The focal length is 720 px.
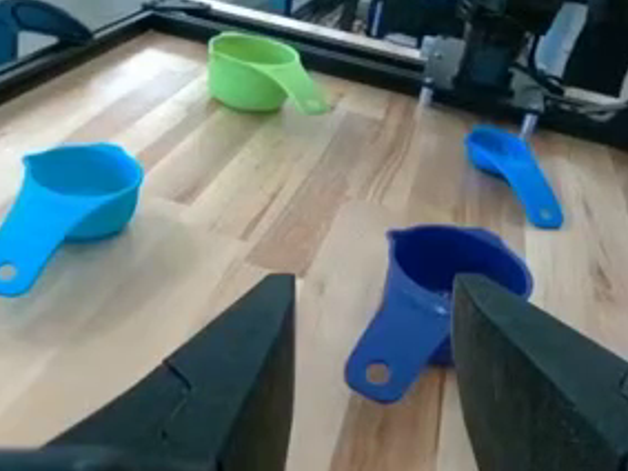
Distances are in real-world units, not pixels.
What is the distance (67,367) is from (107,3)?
3720 mm

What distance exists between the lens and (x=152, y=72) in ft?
2.207

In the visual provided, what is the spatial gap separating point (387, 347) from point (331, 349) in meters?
0.055

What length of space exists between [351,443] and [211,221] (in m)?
0.190

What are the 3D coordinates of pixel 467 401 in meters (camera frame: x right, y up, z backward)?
(0.021, -0.022, -0.100)

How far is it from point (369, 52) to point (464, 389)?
0.731 metres

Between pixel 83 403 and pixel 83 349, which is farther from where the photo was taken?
pixel 83 349

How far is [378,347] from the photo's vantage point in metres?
0.328

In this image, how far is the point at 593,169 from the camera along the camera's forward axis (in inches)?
26.00

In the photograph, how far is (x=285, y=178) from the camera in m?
0.532

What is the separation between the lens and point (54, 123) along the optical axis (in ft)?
1.780

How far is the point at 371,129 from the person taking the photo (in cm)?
64.4

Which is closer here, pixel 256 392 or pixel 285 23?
pixel 256 392

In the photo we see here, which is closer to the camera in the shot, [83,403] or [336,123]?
[83,403]

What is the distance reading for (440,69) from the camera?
76.5 cm

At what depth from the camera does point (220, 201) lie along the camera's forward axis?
48.9cm

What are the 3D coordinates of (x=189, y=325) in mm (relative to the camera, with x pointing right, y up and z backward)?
(-64, -46, -374)
